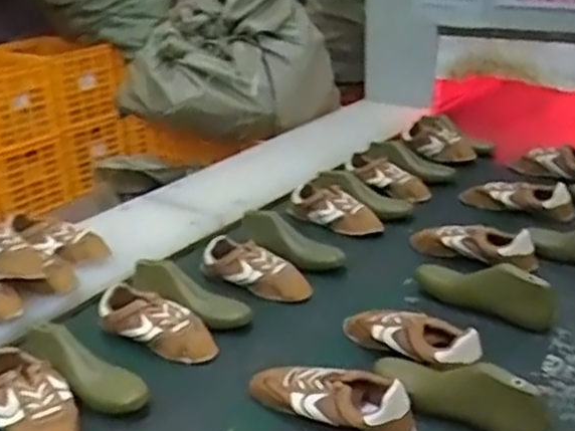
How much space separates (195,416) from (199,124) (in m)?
1.19

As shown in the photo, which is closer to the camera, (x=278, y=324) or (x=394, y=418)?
(x=394, y=418)

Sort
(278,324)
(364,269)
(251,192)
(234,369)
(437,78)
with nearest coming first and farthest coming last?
1. (234,369)
2. (278,324)
3. (364,269)
4. (251,192)
5. (437,78)

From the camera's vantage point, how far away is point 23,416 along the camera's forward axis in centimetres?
96.3

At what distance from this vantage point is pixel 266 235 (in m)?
1.45

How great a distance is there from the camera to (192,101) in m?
2.04

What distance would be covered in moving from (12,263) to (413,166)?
1.01 m

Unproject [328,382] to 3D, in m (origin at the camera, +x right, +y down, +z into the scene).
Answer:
(0.056, 0.230, 0.993)

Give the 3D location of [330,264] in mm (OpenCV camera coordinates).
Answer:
(82, 95, 1392)

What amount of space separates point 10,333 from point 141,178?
3.761 feet

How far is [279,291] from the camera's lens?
1.33 meters

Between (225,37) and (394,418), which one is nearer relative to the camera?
(394,418)

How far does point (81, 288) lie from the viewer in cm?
128.9

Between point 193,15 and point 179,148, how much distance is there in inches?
18.44

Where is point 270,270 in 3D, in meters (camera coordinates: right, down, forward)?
(-0.031, 0.102, 1.329)

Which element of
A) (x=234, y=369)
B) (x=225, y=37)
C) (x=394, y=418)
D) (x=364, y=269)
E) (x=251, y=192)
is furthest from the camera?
(x=225, y=37)

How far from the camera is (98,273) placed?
132.3cm

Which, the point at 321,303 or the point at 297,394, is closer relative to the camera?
the point at 297,394

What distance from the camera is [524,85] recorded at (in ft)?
7.64

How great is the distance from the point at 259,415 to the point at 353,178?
82.8cm

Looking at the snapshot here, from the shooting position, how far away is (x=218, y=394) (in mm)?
1058

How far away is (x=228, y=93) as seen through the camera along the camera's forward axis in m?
2.09

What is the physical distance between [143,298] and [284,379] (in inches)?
12.50
